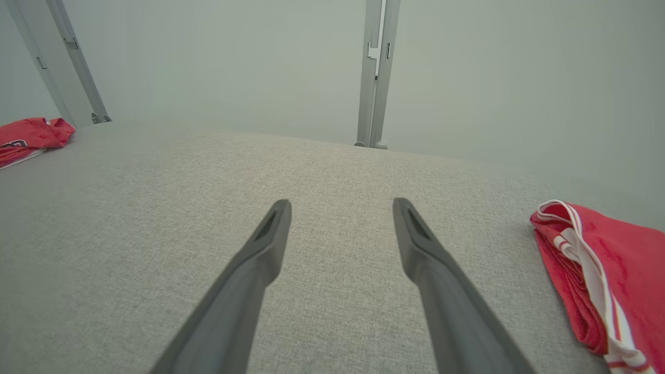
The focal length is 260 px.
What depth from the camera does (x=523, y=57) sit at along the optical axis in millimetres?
572

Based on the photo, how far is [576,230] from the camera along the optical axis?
0.681 feet

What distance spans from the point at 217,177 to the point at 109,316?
0.591ft

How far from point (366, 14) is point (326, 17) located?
0.099 m

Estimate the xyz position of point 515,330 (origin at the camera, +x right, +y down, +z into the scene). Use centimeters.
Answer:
(13.2, 10.4, 17.8)

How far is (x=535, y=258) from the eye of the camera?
0.762ft

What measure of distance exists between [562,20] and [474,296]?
752 mm

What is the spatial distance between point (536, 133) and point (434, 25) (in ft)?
1.254

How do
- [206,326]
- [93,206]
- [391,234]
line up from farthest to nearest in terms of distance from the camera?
[93,206]
[391,234]
[206,326]

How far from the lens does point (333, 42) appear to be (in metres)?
0.652

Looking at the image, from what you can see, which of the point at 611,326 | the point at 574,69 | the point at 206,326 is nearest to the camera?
the point at 206,326

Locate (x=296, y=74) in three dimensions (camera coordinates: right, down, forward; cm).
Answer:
(-9.6, -31.1, 71.8)

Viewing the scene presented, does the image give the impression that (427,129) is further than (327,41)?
Yes

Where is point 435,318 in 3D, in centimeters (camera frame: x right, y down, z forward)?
(2.7, 3.4, 6.6)

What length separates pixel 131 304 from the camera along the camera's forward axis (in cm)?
19.1

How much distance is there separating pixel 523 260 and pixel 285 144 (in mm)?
359

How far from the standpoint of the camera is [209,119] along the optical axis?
0.865m

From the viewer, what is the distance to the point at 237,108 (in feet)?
2.680

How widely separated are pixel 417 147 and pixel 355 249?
23.26 inches

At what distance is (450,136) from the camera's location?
2.330ft

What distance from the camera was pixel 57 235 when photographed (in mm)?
245

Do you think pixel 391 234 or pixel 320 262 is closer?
pixel 320 262

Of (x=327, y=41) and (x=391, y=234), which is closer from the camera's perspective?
(x=391, y=234)
